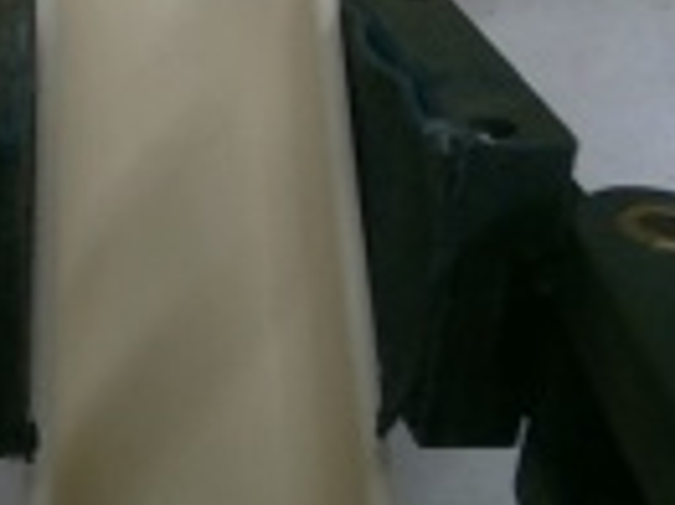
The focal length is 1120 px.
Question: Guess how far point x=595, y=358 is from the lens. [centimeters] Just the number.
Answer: 7.3

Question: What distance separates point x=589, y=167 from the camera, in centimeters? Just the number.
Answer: 12.5

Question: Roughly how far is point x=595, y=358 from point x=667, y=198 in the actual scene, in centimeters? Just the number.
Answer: 1.5

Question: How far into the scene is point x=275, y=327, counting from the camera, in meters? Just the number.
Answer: 0.099

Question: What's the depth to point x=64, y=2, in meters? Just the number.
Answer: 0.105

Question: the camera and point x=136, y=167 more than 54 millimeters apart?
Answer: yes

